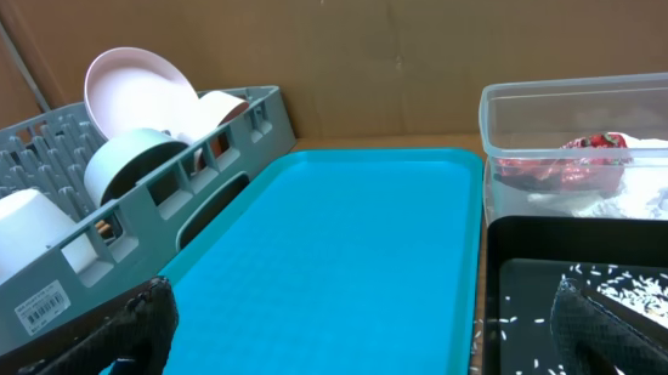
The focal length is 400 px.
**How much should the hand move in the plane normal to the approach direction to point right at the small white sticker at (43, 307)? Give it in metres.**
left: 0.240 and down: 0.155

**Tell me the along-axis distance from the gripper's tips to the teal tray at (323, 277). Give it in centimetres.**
21.9

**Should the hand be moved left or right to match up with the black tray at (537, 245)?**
right

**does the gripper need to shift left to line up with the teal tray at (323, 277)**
Yes

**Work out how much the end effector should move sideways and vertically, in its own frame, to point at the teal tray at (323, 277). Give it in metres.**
left: 0.038 and down: 0.189

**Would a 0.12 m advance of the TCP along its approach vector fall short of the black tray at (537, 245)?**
Yes

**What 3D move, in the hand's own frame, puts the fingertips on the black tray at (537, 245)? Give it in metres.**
right: 0.153, down: 0.145 and forward: 0.211

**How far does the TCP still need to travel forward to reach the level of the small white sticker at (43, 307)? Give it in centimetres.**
14.5

